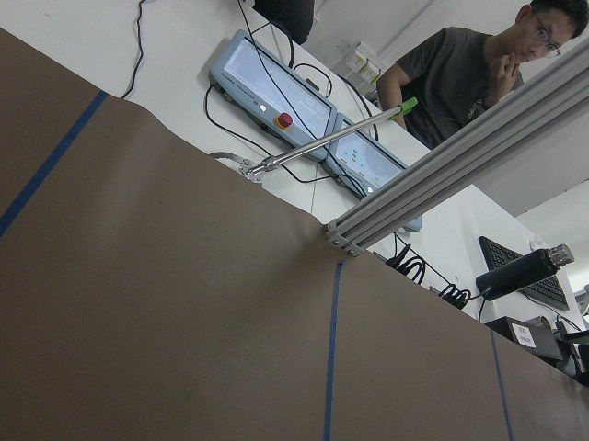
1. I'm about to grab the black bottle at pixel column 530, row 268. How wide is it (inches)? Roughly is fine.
3 in
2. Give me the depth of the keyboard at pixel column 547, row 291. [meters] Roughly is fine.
1.35 m
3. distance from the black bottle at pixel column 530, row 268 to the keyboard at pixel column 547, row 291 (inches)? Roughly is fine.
16 in
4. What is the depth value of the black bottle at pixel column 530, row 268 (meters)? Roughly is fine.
1.03 m
